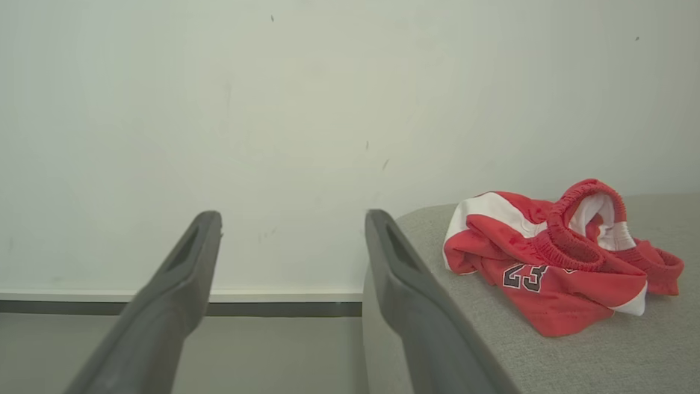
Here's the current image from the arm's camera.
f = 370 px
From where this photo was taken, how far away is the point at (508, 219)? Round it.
Relative to the camera, the point at (508, 219) sits at a depth of 36 cm.
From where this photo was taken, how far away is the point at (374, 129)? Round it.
Relative to the camera, the point at (374, 129) sits at a depth of 63 cm.
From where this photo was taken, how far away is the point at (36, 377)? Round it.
Relative to the camera, the point at (36, 377) sits at a depth of 60 cm.
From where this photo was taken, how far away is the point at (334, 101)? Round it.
Relative to the camera, the point at (334, 101) sits at a depth of 61 cm.
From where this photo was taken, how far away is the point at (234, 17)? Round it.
Relative to the camera, the point at (234, 17) sits at a depth of 55 cm.
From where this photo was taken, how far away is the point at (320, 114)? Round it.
Relative to the camera, the point at (320, 114) sits at a depth of 61 cm.
